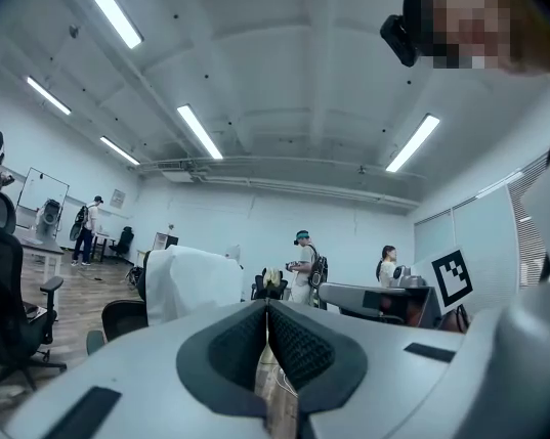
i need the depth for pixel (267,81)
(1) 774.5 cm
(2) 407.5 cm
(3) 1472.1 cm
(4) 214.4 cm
(4) 214.4 cm
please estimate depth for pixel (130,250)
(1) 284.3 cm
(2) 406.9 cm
(2) 406.9 cm
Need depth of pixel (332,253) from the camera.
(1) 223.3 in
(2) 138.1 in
(2) 138.1 in
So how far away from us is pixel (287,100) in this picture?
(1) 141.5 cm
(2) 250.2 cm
(2) 250.2 cm
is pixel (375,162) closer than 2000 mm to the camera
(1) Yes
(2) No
(2) No
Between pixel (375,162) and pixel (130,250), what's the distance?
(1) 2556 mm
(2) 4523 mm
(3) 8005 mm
(3) 8005 mm
